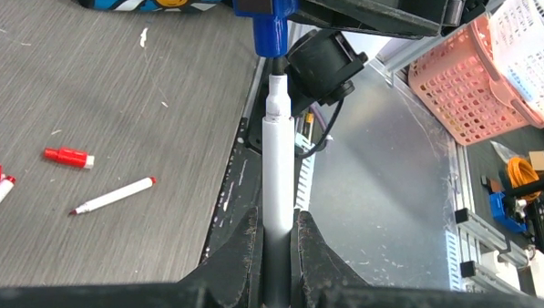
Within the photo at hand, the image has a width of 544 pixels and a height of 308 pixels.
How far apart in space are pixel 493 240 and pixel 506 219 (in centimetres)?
248.1

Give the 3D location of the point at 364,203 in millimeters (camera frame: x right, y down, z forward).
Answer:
(147, 79, 615)

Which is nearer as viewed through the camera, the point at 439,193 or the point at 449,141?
the point at 439,193

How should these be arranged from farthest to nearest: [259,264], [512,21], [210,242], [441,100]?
[441,100], [512,21], [210,242], [259,264]

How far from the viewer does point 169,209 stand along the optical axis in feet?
1.344

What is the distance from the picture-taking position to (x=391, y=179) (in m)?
0.690

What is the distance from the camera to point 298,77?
0.515m

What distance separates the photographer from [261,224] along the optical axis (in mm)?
122

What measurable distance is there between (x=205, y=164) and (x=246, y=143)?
0.072 meters

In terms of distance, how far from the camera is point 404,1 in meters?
0.138

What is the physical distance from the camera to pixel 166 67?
0.484 metres

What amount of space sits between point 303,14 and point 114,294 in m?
0.122

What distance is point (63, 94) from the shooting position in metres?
0.390

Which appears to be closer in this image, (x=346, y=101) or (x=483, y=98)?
(x=346, y=101)

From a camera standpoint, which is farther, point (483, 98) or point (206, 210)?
point (483, 98)

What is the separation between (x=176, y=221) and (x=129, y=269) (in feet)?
0.224

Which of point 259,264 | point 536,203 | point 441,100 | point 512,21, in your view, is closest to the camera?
point 259,264

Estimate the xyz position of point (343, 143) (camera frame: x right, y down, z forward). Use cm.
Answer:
(11.9, -1.7, 64.8)

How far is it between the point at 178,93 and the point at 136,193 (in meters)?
0.143

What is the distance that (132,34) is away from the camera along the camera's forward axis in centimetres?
47.3

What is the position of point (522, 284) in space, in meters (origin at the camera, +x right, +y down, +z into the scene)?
(0.553, 0.288, 0.838)

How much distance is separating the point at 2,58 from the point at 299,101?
328 mm

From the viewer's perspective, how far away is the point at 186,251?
1.319ft
